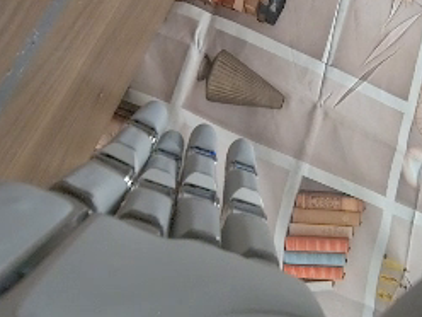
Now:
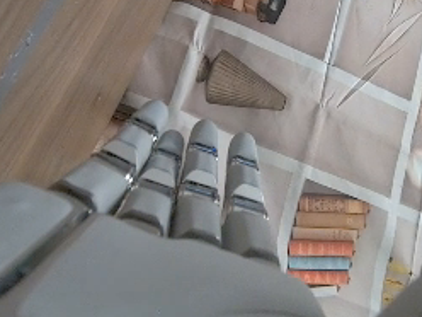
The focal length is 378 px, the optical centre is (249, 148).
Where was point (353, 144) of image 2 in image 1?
[349, 142]
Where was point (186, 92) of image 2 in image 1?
[187, 90]
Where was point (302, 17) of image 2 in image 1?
[300, 18]
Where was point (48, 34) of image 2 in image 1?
[53, 34]
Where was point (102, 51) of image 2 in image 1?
[105, 50]
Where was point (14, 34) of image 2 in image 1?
[21, 34]
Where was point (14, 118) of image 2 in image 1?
[20, 112]
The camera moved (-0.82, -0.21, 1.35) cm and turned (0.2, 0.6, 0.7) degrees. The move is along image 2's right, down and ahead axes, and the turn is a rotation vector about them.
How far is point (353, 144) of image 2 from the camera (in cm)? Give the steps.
Same point in image 1: (349, 142)
Lens distortion: small
Without the rotation = (349, 142) rotated by (-0.2, -0.6, -0.7) degrees = (345, 142)
Parallax in x = 345 − 353 = -8 px, too small to triangulate
Estimated depth ≈ 56.6 cm
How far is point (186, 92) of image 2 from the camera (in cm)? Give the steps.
Same point in image 1: (187, 90)
Lens distortion: small, but non-square pixels can throw off triangulation
Estimated depth ≈ 53.5 cm
